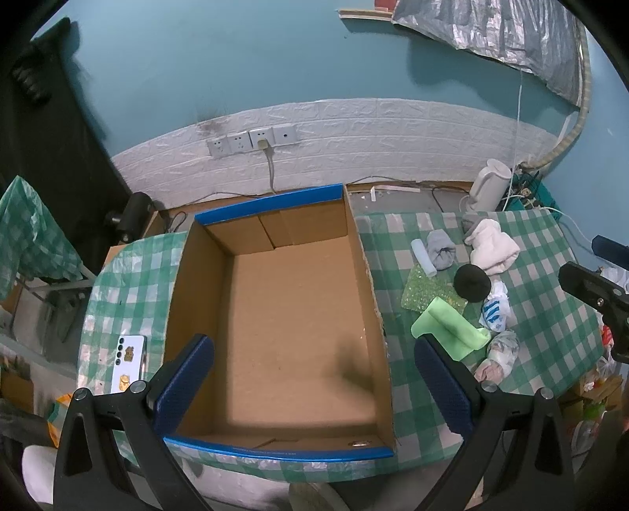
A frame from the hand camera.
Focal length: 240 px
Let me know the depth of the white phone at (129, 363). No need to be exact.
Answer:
12 inches.
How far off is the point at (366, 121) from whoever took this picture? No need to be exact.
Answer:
28 inches.
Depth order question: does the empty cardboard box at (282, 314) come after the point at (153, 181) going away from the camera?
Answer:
Nope.
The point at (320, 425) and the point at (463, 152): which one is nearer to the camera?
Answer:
The point at (320, 425).
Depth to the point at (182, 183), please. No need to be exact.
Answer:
35 inches.
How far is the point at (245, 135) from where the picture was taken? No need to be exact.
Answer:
29 inches.
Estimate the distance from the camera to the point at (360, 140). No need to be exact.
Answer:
31 inches.
